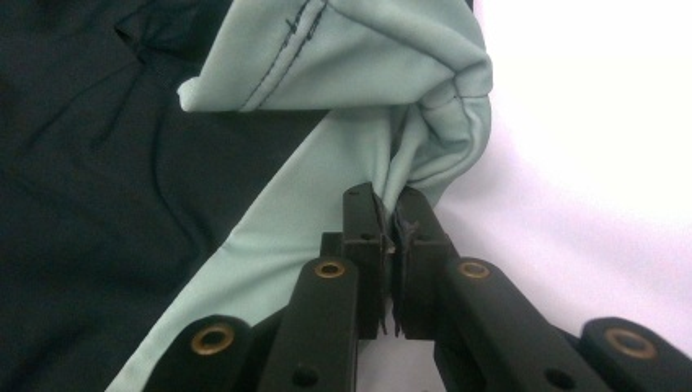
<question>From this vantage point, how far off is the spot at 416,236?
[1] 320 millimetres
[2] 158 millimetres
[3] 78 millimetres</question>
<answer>[3]</answer>
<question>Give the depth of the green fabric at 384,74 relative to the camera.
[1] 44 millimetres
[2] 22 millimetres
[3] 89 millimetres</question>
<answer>[3]</answer>
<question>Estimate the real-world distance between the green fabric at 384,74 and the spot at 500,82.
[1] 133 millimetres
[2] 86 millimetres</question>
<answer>[2]</answer>
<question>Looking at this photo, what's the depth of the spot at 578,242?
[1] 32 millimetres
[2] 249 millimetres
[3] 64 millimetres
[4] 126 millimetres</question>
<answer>[4]</answer>
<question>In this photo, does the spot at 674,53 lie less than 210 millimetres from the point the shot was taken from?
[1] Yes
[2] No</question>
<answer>[1]</answer>
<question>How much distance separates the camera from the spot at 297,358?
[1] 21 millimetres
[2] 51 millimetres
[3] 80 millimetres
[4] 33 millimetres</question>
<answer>[2]</answer>
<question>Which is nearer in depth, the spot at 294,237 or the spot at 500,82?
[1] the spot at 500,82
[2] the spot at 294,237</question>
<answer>[2]</answer>
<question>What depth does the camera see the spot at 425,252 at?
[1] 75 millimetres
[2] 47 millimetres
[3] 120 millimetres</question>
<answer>[1]</answer>
